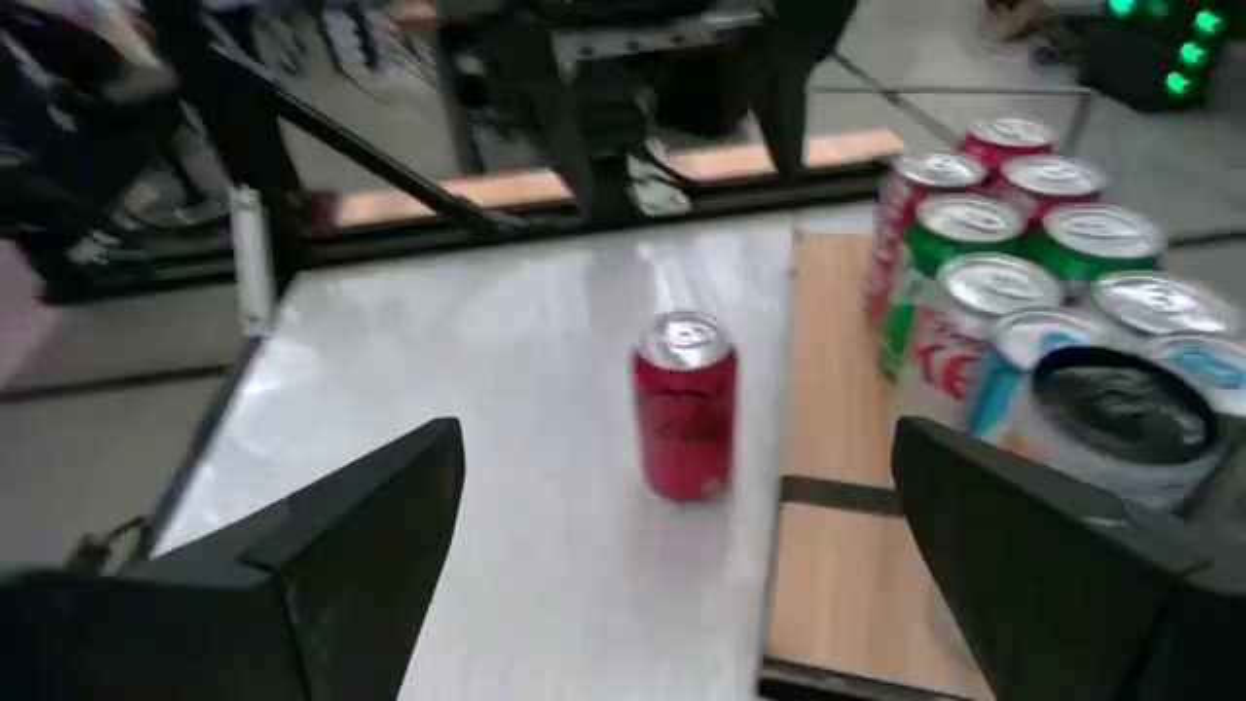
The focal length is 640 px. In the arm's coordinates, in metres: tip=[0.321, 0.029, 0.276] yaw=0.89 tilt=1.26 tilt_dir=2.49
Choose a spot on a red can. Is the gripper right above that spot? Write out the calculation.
Red can: at (686, 405)
Spot straight below the gripper: below the image
Gap right in the image: about 0.011 m
Gap up in the image: about 0.196 m
Image right, in the arm's axes = (cos(yaw), sin(yaw)) = (cos(0.89), sin(0.89)) = (0.629, 0.777)
Image up, in the arm's axes = (-sin(yaw), cos(yaw)) = (-0.777, 0.629)
Move = gap right * image right + gap up * image up = 0.011 * (0.629, 0.777) + 0.196 * (-0.777, 0.629) = (-0.145, 0.132) m
Target = tip + move = (0.321, 0.029) + (-0.145, 0.132) = (0.176, 0.161) m
Length of the move = sqrt((-0.145)^2 + 0.132^2) = 0.196 m
Lined up (within 0.02 m)? 0.196 >= 0.02, so no
